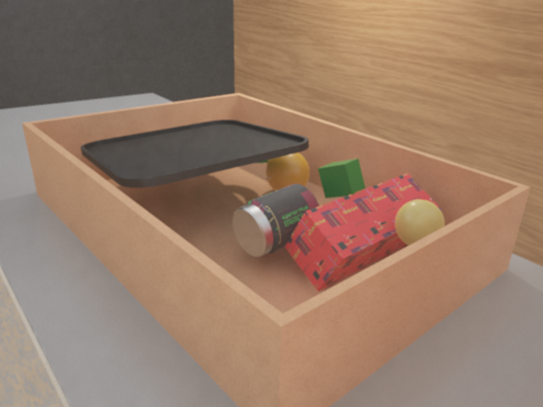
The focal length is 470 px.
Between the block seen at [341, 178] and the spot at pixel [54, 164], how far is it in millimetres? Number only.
387

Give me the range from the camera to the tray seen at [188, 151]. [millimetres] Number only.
691

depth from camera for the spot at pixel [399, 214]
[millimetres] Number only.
536

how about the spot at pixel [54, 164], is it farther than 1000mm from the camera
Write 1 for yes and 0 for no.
0

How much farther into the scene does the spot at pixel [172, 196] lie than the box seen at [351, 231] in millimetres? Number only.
253

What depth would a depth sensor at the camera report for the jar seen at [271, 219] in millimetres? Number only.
549

